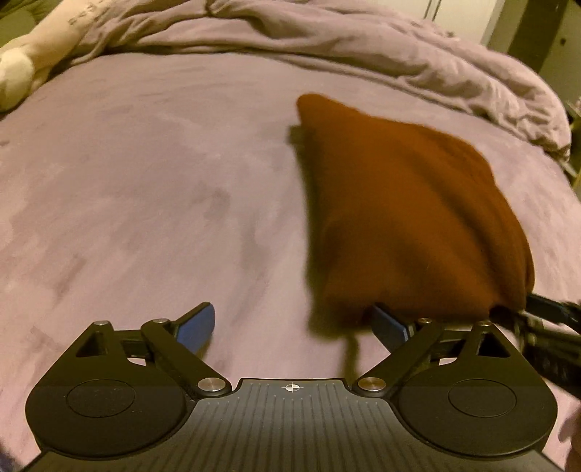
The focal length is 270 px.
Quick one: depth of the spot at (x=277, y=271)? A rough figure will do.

195 millimeters.

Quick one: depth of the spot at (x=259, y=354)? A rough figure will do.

159 millimeters.

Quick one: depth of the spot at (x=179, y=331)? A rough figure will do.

100 millimeters.

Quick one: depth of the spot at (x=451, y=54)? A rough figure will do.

439 millimeters.

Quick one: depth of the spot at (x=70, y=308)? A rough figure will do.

151 millimeters.

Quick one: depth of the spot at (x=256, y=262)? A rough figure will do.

198 millimeters.

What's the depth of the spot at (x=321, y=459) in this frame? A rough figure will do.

39 millimeters.

